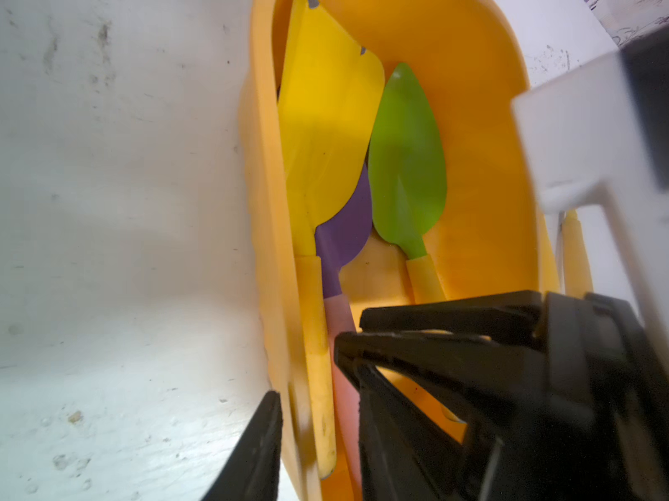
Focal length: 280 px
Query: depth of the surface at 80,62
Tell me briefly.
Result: 10.6 cm.
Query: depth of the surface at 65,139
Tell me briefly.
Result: 10.4 cm.
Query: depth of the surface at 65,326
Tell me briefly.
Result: 10.5 cm.
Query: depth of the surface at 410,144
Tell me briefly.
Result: 18.8 cm.
